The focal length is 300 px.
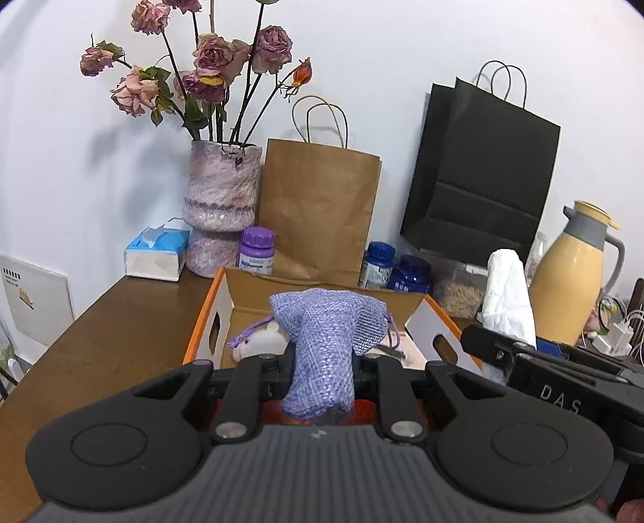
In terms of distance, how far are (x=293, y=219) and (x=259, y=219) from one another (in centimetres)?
6.9

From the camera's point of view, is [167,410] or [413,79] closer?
[167,410]

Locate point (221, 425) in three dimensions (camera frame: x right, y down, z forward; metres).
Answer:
(-0.023, 0.036, 0.059)

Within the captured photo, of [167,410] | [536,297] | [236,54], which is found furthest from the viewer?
[536,297]

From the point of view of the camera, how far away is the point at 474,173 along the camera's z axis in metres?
0.463

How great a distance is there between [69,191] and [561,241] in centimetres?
106.8

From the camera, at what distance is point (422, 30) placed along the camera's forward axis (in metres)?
0.441

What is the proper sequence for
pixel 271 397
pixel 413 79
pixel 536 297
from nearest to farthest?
pixel 271 397 < pixel 536 297 < pixel 413 79

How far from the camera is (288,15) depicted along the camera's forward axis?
43.0 cm

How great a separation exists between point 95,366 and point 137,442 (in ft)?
1.043

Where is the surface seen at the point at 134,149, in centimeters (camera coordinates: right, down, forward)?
(-40.5, -25.9, 52.6)

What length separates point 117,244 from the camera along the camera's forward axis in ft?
1.990

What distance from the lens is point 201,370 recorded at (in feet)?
0.281

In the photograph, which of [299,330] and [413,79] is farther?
[413,79]

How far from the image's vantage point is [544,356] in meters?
0.115

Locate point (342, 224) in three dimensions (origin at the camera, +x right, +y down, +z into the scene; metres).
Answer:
(0.039, -0.076, 0.524)

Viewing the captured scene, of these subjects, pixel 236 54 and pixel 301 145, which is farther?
pixel 301 145

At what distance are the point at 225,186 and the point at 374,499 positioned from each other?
18.57 inches

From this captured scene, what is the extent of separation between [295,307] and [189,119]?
0.422m

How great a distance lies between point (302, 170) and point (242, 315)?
0.263 m

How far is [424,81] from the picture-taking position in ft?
1.609

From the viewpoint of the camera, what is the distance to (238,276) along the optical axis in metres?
0.420

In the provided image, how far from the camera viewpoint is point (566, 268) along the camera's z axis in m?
0.368
